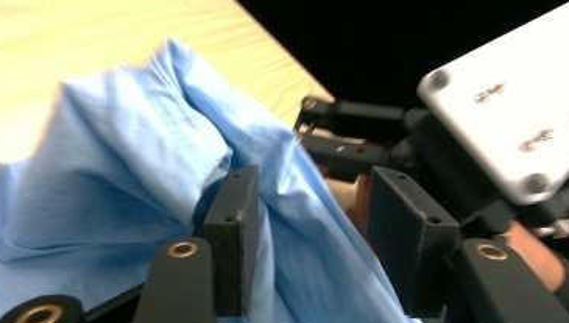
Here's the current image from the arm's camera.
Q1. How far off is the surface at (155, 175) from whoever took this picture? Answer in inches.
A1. Approximately 3.5 inches

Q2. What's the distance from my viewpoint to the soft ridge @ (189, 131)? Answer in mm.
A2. Approximately 99 millimeters

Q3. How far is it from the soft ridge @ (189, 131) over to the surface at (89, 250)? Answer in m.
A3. Approximately 0.056 meters

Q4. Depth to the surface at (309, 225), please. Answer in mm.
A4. Approximately 122 millimeters

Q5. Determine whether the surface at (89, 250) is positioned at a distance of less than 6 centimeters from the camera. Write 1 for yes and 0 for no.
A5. 0

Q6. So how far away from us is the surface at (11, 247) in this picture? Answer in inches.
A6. Approximately 3.7 inches

